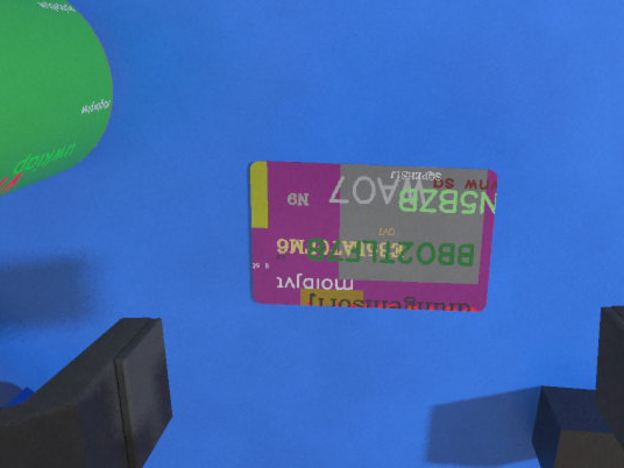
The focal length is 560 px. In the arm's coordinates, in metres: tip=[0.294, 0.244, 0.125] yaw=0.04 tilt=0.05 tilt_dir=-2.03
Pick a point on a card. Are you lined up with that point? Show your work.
Card: at (371, 235)
Where the gripper would land: (385, 228)
Offset right in the image: about -0.004 m
Offset up in the image: about -0.003 m
Image right, in the arm's axes = (cos(yaw), sin(yaw)) = (cos(0.04), sin(0.04)) = (0.999, 0.040)
Image up, in the arm's axes = (-sin(yaw), cos(yaw)) = (-0.040, 0.999)
Move = offset right * image right + offset up * image up = -0.004 * (0.999, 0.040) + (-0.003) * (-0.040, 0.999) = (-0.004, -0.003) m
New position = tip + move = (0.294, 0.244) + (-0.004, -0.003) = (0.290, 0.241) m
Length of the move = sqrt((-0.004)^2 + (-0.003)^2) = 0.005 m
Lined up (within 0.02 m)? 0.005 < 0.02, so yes
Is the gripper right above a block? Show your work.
Block: at (573, 432)
Where the gripper would land: (385, 228)
Offset right in the image: about 0.063 m
Offset up in the image: about -0.067 m
Image right, in the arm's axes = (cos(yaw), sin(yaw)) = (cos(0.04), sin(0.04)) = (0.999, 0.040)
Image up, in the arm's axes = (-sin(yaw), cos(yaw)) = (-0.040, 0.999)
Move = offset right * image right + offset up * image up = 0.063 * (0.999, 0.040) + (-0.067) * (-0.040, 0.999) = (0.066, -0.064) m
New position = tip + move = (0.294, 0.244) + (0.066, -0.064) = (0.360, 0.180) m
Length of the move = sqrt(0.066^2 + (-0.064)^2) = 0.092 m
Lined up (within 0.02 m)? 0.092 >= 0.02, so no
